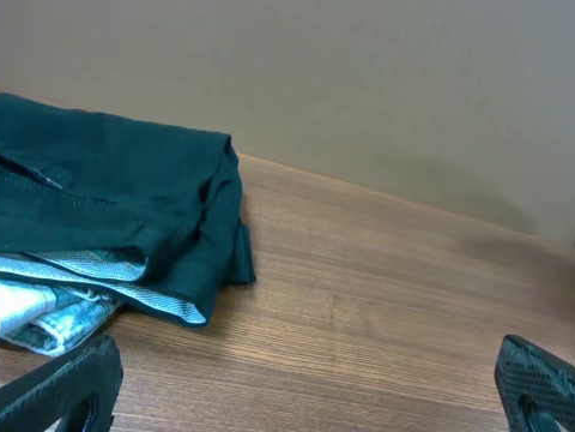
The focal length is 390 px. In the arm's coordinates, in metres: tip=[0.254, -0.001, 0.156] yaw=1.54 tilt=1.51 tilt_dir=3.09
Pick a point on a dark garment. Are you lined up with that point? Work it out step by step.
Dark garment: at (54, 179)
Where the gripper would land if lowered vertically: below the image
Error right in the image ~ -0.180 m
Error up in the image ~ 0.214 m
Image right, in the arm's axes = (cos(yaw), sin(yaw)) = (cos(1.54), sin(1.54)) = (0.031, 1.000)
Image up, in the arm's axes = (-sin(yaw), cos(yaw)) = (-1.000, 0.031)
Move = error right * image right + error up * image up = -0.180 * (0.031, 1.000) + 0.214 * (-1.000, 0.031) = (-0.220, -0.173) m
Goal = tip + move = (0.254, -0.001) + (-0.220, -0.173) = (0.034, -0.174) m
Length of the move = sqrt((-0.220)**2 + (-0.173)**2) = 0.280 m
Lined up (within 0.02 m)? 0.280 >= 0.02, so no
